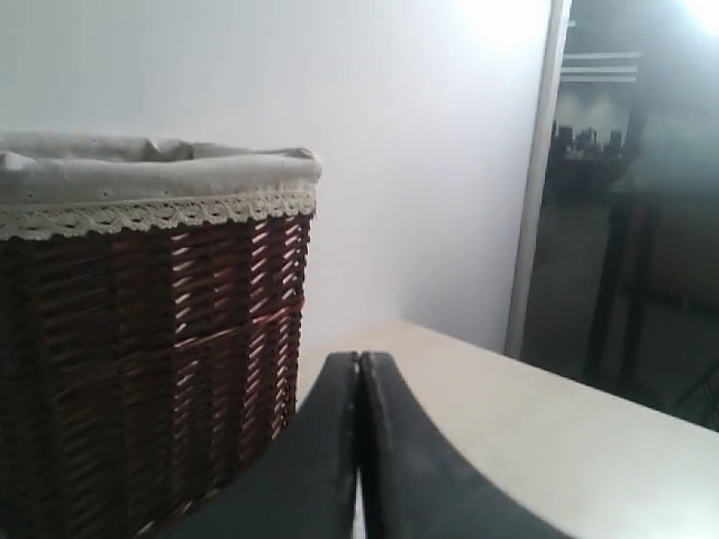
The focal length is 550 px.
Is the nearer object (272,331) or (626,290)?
(272,331)

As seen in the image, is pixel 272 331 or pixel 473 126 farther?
pixel 473 126

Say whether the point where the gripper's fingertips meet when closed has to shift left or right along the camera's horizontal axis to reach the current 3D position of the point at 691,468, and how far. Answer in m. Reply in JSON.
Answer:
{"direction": "right", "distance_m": 0.400}

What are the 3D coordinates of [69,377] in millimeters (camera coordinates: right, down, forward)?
(-219, 101, 424)

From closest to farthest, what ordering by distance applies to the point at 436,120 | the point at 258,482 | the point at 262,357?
the point at 258,482, the point at 262,357, the point at 436,120

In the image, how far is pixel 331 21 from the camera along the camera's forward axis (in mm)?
812

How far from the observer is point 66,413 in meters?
0.430

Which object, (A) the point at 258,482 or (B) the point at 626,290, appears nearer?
(A) the point at 258,482

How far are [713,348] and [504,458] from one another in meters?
2.009

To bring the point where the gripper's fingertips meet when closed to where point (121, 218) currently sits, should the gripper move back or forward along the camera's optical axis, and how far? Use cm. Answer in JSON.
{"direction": "forward", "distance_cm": 30.0}

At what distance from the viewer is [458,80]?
3.488 ft

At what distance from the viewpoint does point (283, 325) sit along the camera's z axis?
58.3cm

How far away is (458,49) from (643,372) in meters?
1.969

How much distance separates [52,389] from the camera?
16.48 inches

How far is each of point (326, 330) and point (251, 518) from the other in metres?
0.902

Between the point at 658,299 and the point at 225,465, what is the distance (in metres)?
2.261

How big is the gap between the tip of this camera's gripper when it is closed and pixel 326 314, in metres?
0.832

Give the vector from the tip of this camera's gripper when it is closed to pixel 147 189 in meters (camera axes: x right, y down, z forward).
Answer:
(-0.163, -0.074, 0.309)

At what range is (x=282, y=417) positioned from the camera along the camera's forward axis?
24.01 inches

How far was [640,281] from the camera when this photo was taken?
236.7 centimetres

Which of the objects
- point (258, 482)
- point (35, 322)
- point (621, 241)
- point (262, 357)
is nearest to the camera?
point (258, 482)

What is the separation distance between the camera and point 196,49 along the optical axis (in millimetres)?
673

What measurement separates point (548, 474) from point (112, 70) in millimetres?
671

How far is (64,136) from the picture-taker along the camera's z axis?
1.906 ft

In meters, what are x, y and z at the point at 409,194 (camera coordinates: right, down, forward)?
(0.098, -0.093, 1.037)

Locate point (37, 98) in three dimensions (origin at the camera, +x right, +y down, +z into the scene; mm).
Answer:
(-324, -148, 566)

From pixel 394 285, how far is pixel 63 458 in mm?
704
